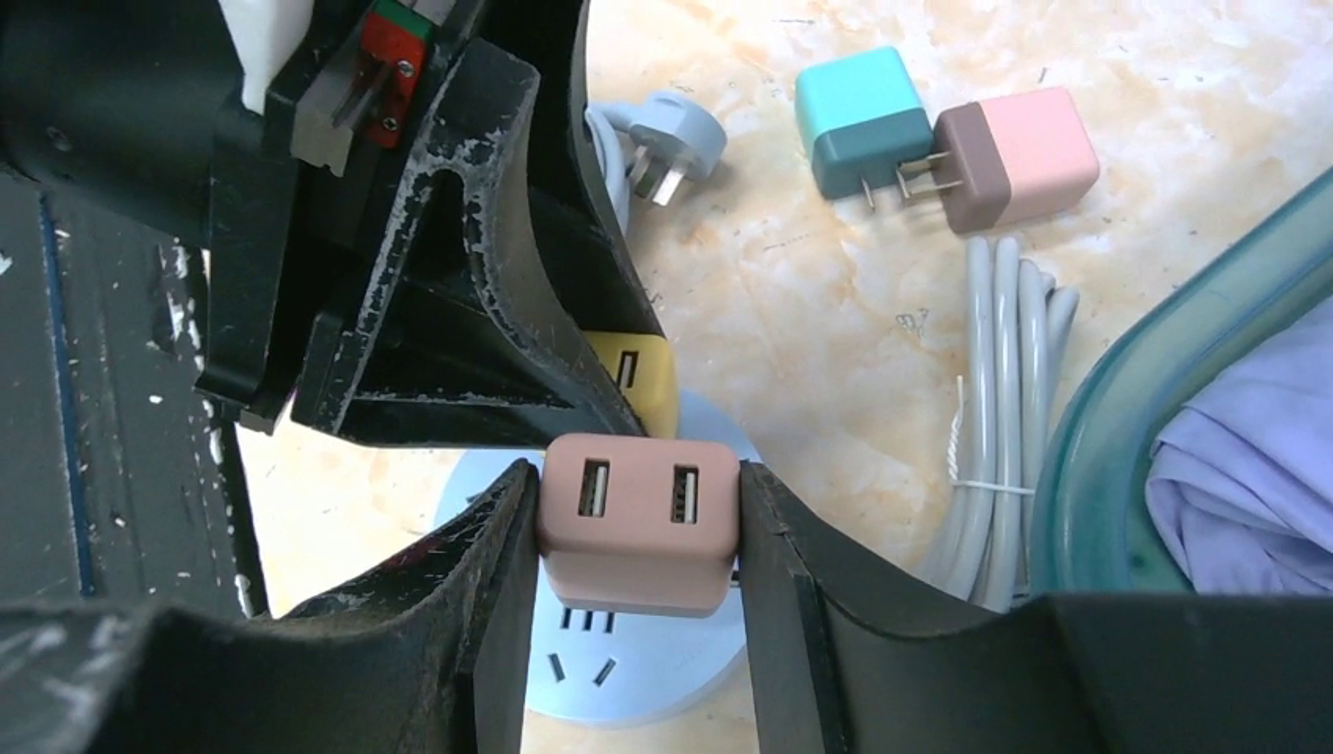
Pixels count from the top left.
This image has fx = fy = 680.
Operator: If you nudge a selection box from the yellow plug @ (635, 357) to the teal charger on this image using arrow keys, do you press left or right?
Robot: right
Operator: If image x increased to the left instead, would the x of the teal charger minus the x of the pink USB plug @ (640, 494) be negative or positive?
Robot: negative
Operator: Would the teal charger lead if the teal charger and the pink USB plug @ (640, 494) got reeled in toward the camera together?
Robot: no
